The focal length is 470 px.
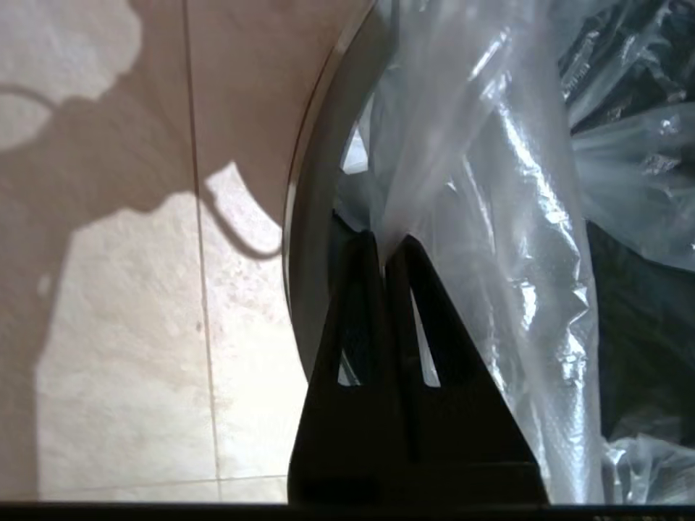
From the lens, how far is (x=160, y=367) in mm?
464

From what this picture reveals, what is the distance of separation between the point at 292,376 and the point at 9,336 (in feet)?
0.876

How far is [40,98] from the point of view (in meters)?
0.369

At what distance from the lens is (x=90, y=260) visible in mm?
417

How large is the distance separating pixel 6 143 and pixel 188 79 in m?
0.154

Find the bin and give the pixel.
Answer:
(309,216)

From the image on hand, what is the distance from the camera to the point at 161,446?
494 mm

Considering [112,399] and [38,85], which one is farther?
[112,399]

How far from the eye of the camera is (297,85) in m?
0.405

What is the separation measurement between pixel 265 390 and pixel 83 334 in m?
0.183

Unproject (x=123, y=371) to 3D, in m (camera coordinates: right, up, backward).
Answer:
(-0.221, -0.109, -0.458)

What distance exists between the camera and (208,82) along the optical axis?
391 mm

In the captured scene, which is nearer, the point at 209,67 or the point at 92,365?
the point at 209,67

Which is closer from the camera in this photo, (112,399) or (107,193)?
(107,193)

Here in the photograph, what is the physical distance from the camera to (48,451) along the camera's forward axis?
47.2cm

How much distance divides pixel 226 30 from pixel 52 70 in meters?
0.139

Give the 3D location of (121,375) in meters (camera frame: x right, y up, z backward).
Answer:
(-0.224, -0.113, -0.459)

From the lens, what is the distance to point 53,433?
46.6 centimetres
